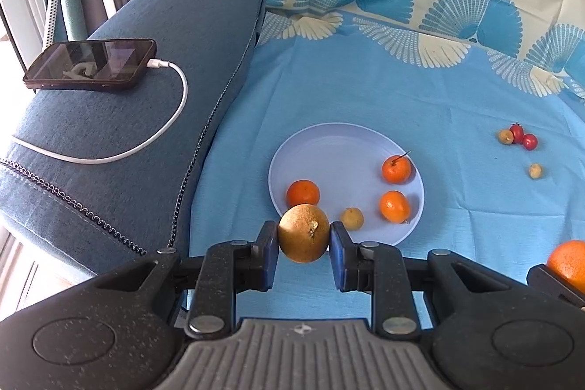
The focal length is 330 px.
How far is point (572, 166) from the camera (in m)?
0.483
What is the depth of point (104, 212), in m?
0.233
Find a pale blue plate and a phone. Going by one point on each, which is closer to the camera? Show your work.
Pale blue plate: pixel (342, 156), depth ~ 44.8 cm
Phone: pixel (112, 63), depth ~ 28.8 cm
Comparison: 28.8 < 44.8
Closer to the camera: phone
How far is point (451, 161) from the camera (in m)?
0.475
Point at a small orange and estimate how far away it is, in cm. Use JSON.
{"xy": [393, 204], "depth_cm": 38.2}
